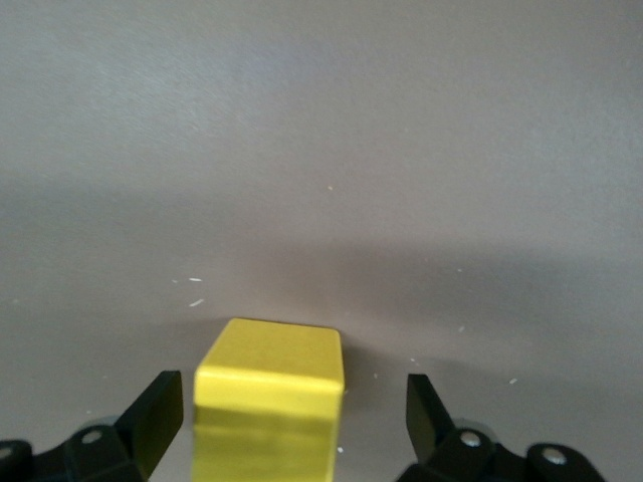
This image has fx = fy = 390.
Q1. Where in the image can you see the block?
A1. (269,390)

